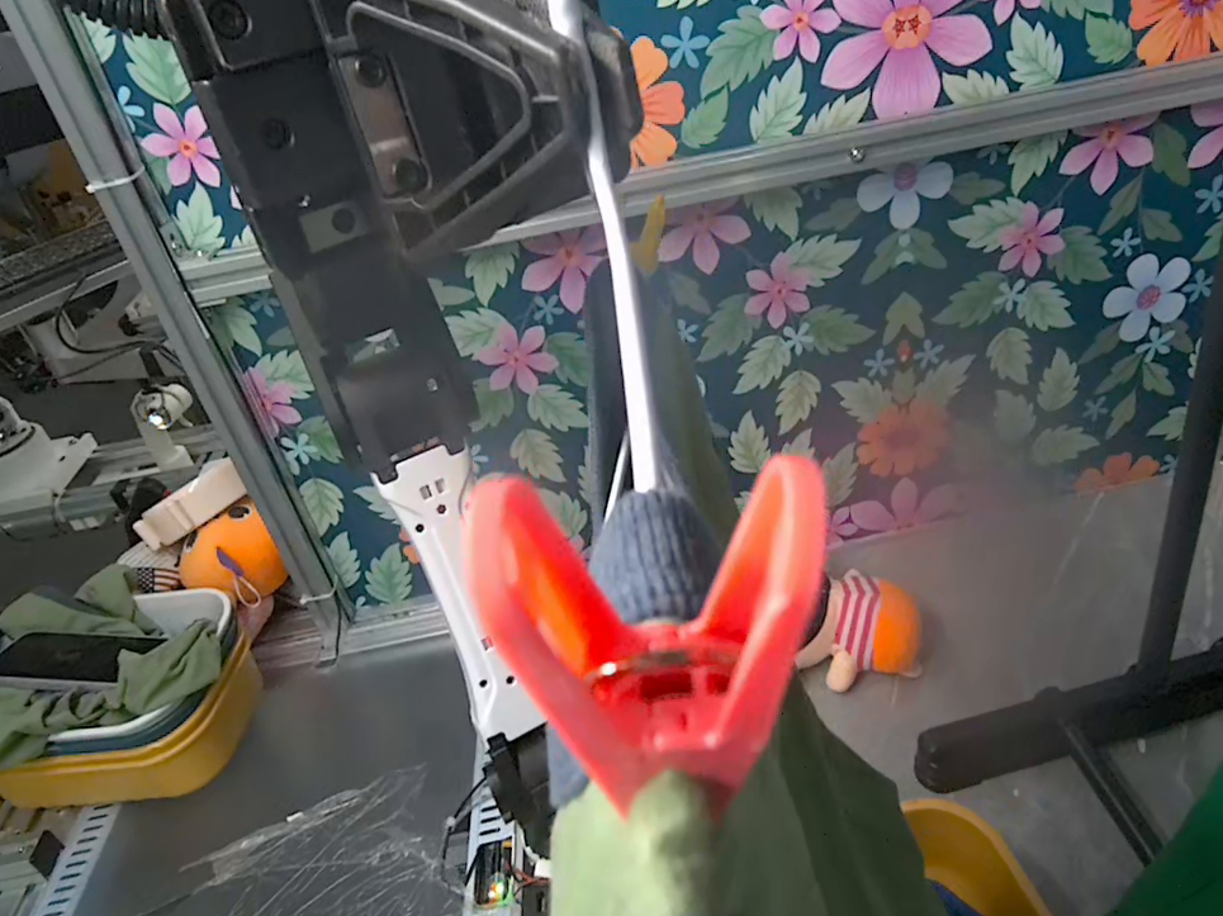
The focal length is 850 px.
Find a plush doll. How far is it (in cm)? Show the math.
Pixel: (867, 636)
Endpoints: (846, 691), (893, 586)
Apparent span = sqrt((893 - 846)^2 + (691 - 586)^2) = 115 px
Actual span: about 9.7 cm
Distance from the camera = focal length * actual span / apparent span = 850 * 9.7 / 115 = 71.7 cm
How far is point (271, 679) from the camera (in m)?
0.911
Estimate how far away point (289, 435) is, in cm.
84.4
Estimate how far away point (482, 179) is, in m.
0.175
